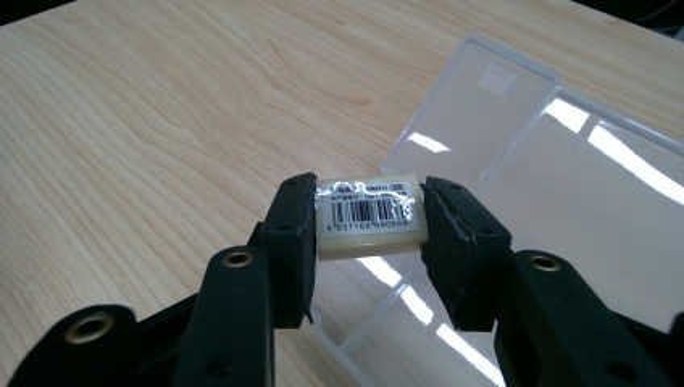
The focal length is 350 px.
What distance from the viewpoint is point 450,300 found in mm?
82

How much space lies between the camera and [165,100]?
0.22 m

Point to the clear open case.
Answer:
[565, 186]

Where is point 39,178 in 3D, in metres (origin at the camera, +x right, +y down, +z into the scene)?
(-0.161, -0.008, 0.186)

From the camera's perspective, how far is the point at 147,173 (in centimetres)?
19.0

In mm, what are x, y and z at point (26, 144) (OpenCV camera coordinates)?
(-180, -28, 199)

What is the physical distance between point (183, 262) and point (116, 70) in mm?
162

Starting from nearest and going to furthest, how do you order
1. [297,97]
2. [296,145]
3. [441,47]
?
[296,145], [297,97], [441,47]

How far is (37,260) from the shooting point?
0.16 meters

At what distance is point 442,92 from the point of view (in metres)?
0.16

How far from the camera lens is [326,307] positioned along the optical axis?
152 millimetres

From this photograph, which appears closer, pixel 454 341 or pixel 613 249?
pixel 454 341

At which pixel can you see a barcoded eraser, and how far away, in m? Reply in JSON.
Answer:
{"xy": [371, 216], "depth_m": 0.097}

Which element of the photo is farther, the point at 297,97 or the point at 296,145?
the point at 297,97

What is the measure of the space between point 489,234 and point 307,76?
0.651 feet

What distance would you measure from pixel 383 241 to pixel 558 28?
297 millimetres

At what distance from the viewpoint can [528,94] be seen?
141mm

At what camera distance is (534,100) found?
0.460ft
